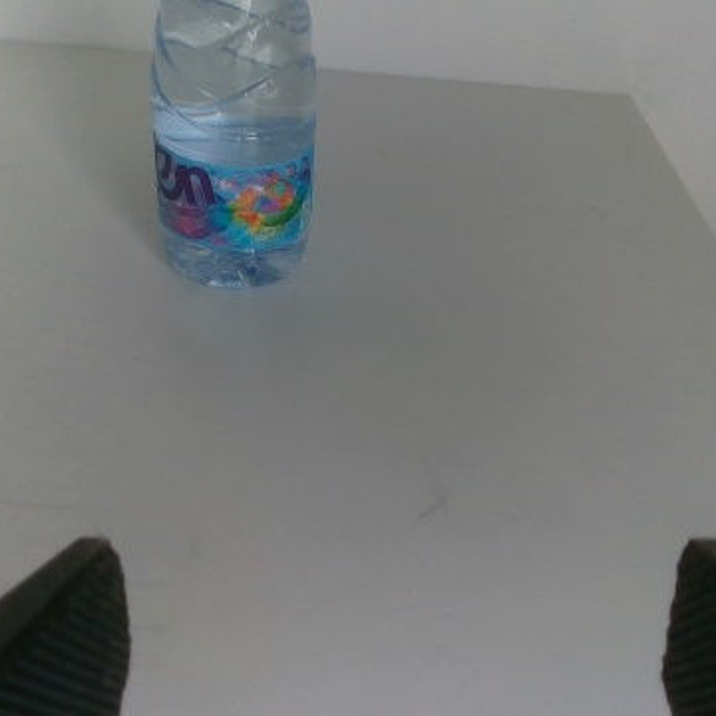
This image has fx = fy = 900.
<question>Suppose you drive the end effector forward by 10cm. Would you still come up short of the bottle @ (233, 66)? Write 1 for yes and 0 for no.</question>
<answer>1</answer>
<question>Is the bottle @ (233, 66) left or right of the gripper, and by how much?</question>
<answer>Approximately 5.1cm to the left.</answer>
